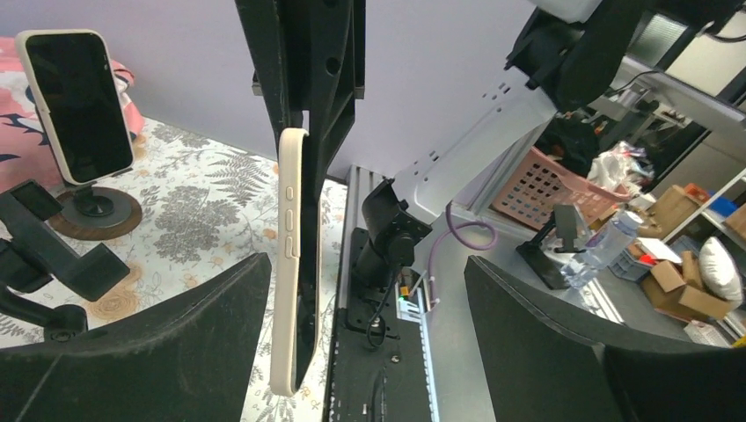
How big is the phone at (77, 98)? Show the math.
Actual span ≈ 14.8 cm
Opposite edges: (55, 30), (103, 176)
Apparent span = √((103 − 55)² + (176 − 30)²) = 154 px
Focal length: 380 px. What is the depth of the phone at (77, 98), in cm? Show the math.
Distance from the camera = focal length × actual span ÷ apparent span = 380 × 14.8 ÷ 154 = 36.5 cm
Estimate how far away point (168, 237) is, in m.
0.48
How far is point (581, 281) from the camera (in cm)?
77.6
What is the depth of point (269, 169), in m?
0.68
